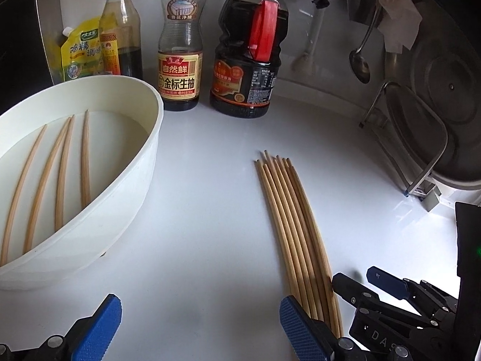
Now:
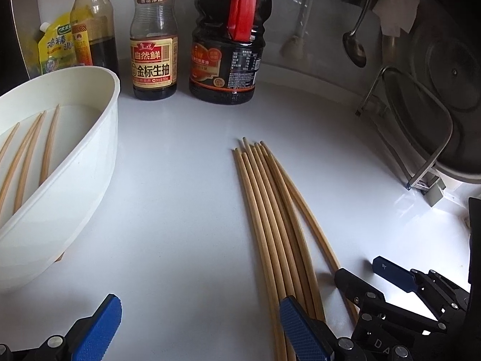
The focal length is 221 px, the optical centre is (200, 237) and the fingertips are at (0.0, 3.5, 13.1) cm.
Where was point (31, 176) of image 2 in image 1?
[69, 177]
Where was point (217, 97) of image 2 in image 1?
[237, 110]
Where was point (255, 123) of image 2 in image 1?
[269, 136]
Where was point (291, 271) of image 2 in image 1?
[309, 272]
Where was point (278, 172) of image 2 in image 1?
[299, 184]
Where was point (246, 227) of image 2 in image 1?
[270, 234]
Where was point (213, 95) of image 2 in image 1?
[233, 109]
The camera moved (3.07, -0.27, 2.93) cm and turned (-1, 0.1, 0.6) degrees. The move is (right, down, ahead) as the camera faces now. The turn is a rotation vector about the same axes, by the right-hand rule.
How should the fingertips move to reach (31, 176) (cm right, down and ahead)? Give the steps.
Match in image 1: (69, 177)
Lens distortion: too large to triangulate
Estimated depth ≈ 16.4 cm
Right of the camera ≈ -16.8 cm
Down from the camera ≈ -6.0 cm
Offset = (right, down, depth) − fingertips = (-16.8, -6.0, 16.4) − (0.0, 3.5, 13.1) = (-16.8, -9.5, 3.3) cm
Would the fingertips close on that exact spot? no
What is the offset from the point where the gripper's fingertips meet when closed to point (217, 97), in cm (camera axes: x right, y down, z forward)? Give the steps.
Match in image 1: (237, 110)
Lens distortion: too large to triangulate
Estimated depth ≈ 26.3 cm
Right of the camera ≈ 2.4 cm
Down from the camera ≈ -19.5 cm
Offset = (right, down, depth) − fingertips = (2.4, -19.5, 26.3) − (0.0, 3.5, 13.1) = (2.4, -23.0, 13.2) cm
Would the fingertips close on that exact spot? no
